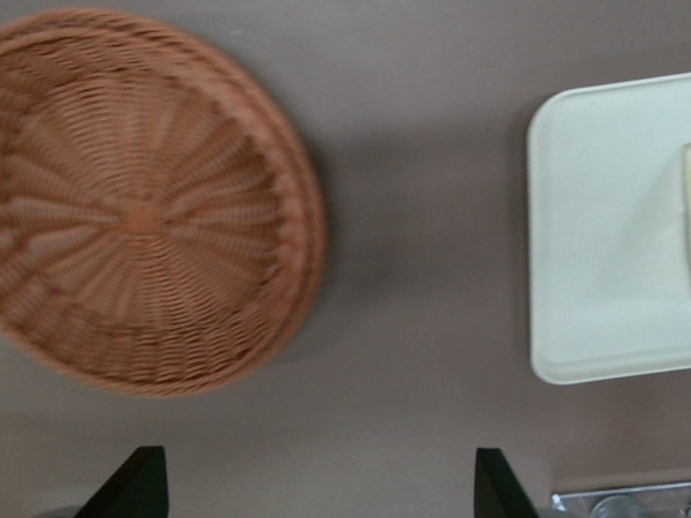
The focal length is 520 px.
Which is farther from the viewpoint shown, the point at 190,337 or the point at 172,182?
the point at 190,337

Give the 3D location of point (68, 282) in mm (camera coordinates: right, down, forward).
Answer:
(-238, 21, 456)

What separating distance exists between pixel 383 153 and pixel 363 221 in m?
0.059

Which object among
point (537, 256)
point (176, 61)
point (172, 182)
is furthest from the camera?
point (537, 256)

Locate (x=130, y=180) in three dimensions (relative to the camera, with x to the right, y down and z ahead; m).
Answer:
(-0.168, -0.061, 0.419)

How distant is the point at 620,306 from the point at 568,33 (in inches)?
9.36

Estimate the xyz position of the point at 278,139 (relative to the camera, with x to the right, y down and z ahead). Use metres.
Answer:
(-0.045, -0.081, 0.363)

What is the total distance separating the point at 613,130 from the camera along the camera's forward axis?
40.7 centimetres

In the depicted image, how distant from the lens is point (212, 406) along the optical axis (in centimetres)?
51.5

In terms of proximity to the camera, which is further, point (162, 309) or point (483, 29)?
point (162, 309)

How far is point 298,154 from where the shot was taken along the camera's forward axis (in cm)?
36.6

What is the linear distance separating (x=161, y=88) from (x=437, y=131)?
8.26 inches

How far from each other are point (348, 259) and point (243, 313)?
101mm

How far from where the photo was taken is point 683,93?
39.6 cm

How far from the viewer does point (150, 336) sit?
18.36 inches

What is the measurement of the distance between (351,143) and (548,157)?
0.157m

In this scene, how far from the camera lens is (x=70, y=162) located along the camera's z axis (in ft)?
1.372

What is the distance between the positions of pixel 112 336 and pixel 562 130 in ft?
1.360

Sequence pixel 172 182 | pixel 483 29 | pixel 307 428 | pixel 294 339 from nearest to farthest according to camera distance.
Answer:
pixel 483 29
pixel 172 182
pixel 294 339
pixel 307 428

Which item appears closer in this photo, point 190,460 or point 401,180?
point 401,180

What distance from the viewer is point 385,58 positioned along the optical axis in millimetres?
395

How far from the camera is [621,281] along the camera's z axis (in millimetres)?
452

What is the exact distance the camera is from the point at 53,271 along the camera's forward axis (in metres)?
0.453
